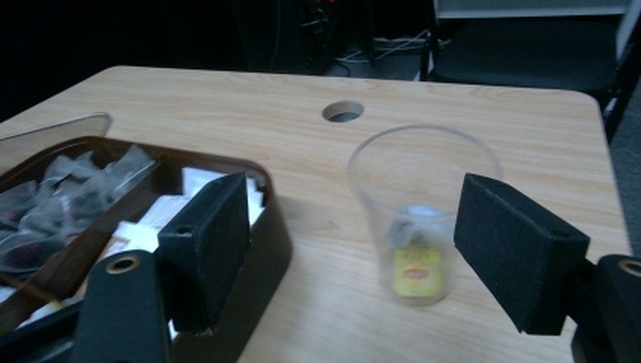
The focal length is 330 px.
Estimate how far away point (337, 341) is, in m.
0.19
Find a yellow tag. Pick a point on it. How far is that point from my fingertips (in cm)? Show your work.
Where the fingertips would meet: pixel (345, 200), depth: about 11.2 cm
Yellow tag: pixel (418, 260), depth: about 16.6 cm
Ahead = object depth - fingertip depth = 16.6 - 11.2 = 5.4 cm
Right of the fingertips: about 4.1 cm
Down from the fingertips: about 3.4 cm
Total distance = sqrt(ahead^2 + right^2 + down^2) = sqrt(5.4^2 + 4.1^2 + 3.4^2) = 7.6 cm
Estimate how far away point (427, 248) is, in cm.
15.6
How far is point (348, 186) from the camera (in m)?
0.29
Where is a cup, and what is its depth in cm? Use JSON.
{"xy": [410, 164], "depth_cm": 19.2}
